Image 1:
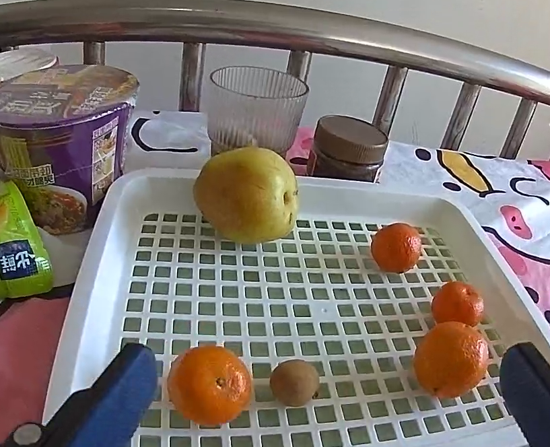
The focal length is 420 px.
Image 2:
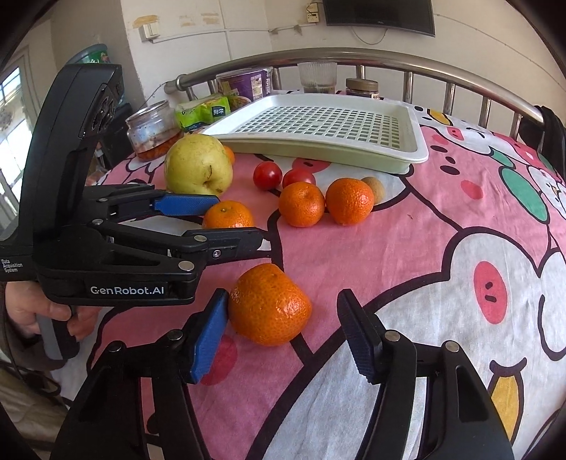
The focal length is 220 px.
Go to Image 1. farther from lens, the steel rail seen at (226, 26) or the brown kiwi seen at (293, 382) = The steel rail
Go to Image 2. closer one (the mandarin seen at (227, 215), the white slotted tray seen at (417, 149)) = The mandarin
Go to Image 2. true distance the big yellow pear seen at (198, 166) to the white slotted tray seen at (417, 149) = 9 inches
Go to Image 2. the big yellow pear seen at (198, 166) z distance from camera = 7 inches
